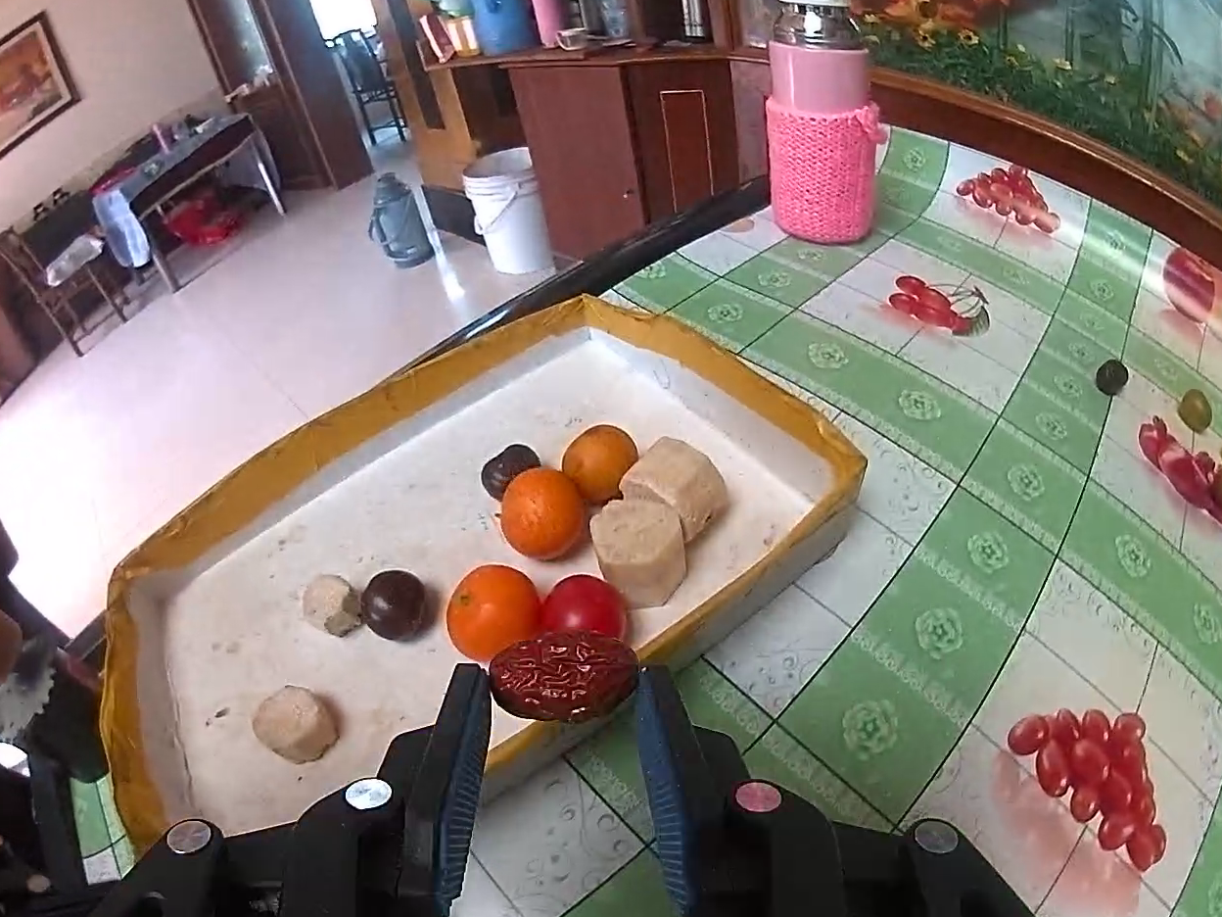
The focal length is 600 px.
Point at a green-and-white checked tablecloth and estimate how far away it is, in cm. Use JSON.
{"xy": [932, 617], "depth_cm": 19.2}
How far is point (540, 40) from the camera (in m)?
1.218
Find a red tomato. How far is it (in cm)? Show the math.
Pixel: (585, 609)
Edge pixels: (542, 600), (629, 612)
Size in the image = √((629 - 542)² + (612 - 600)²) = 88 px
True size ≈ 2.9 cm
Depth = focal length · true size / size in the image = 600 · 2.9 / 88 = 19.8 cm
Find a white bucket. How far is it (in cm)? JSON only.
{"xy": [508, 211], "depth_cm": 167.6}
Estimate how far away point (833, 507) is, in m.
0.186
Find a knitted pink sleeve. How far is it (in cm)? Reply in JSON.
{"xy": [820, 157], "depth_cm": 30.5}
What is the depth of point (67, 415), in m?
2.178
